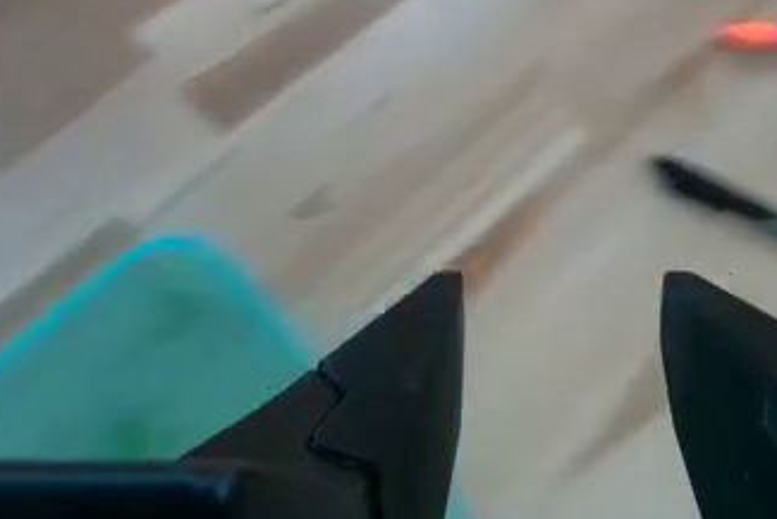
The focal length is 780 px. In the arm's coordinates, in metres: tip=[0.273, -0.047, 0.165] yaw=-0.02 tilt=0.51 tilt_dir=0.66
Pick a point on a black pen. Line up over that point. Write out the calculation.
Black pen: pixel (694, 182)
Spot straight below the gripper: (332, 213)
Offset right in the picture: about 0.156 m
Offset up in the picture: about 0.007 m
Picture right, in the arm's axes = (cos(yaw), sin(yaw)) = (cos(-0.02), sin(-0.02)) = (1.000, -0.020)
Picture up, in the arm's axes = (-sin(yaw), cos(yaw)) = (0.020, 1.000)
Move = offset right * picture right + offset up * picture up = 0.156 * (1.000, -0.020) + 0.007 * (0.020, 1.000) = (0.156, 0.004) m
Target = tip + move = (0.273, -0.047) + (0.156, 0.004) = (0.429, -0.043) m
Distance to move = sqrt(0.156^2 + 0.004^2) = 0.156 m
Lined up to begin with (within 0.02 m)? 0.156 >= 0.02, so no
